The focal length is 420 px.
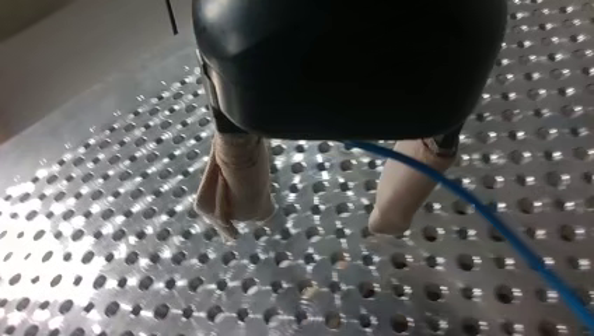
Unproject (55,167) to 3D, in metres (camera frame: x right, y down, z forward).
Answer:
(-0.169, -0.010, 0.294)

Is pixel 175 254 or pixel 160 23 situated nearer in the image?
pixel 175 254

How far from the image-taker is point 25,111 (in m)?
1.677

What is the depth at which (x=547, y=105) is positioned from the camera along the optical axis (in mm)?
228

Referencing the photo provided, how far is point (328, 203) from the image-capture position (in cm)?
22.4

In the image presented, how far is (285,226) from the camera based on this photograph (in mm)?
223

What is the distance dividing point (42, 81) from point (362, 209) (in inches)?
77.88

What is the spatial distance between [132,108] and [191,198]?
10.8cm

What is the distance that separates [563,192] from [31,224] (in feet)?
0.978

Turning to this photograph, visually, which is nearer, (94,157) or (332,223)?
(332,223)

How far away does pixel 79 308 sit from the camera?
22.2 centimetres

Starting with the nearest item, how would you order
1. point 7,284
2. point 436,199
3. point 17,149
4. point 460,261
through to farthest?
point 460,261
point 436,199
point 7,284
point 17,149

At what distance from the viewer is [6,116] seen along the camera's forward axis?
1684mm

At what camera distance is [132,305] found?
216 millimetres

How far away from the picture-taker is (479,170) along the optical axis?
21.4 cm

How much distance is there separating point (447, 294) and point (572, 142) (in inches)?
4.06

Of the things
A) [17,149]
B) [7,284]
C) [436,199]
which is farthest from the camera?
[17,149]

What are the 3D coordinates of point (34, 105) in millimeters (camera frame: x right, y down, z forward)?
(-1060, -299, 1692)

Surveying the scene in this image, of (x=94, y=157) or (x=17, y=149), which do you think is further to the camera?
(x=17, y=149)

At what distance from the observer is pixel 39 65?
1.886 meters

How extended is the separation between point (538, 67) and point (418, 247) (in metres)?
0.134

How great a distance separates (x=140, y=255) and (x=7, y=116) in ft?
5.996

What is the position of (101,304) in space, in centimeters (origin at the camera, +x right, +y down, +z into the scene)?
(-10.3, 6.4, 22.0)
